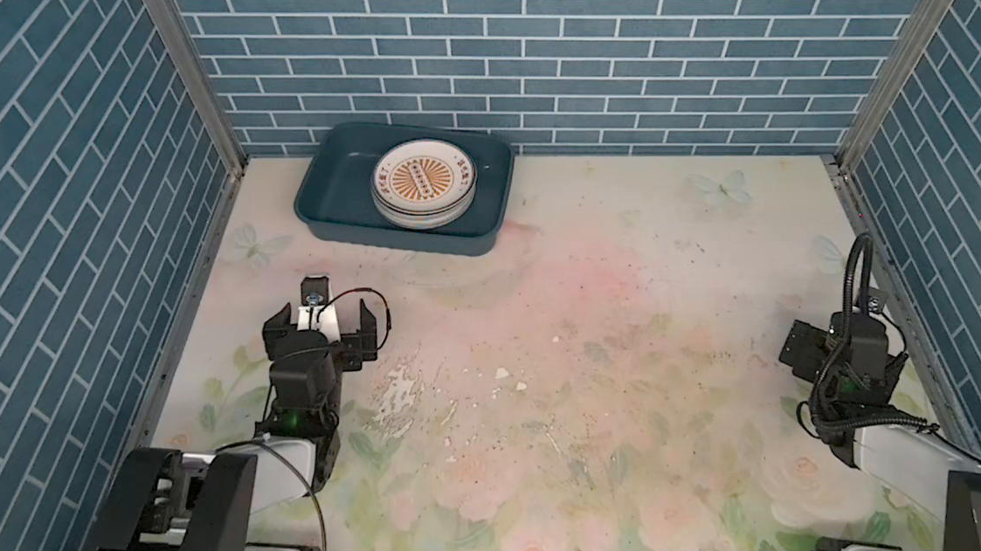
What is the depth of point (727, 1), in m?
1.027
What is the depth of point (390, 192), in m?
1.116
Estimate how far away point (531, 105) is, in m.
1.191
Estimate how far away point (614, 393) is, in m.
0.939
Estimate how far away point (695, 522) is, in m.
0.826
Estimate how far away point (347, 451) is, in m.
0.886
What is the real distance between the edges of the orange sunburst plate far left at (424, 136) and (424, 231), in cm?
19.3
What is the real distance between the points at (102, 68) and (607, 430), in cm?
86.6
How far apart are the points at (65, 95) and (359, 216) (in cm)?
46.1
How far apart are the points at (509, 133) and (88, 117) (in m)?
0.684
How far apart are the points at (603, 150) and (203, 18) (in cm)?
74.7
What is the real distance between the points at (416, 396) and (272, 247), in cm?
39.2
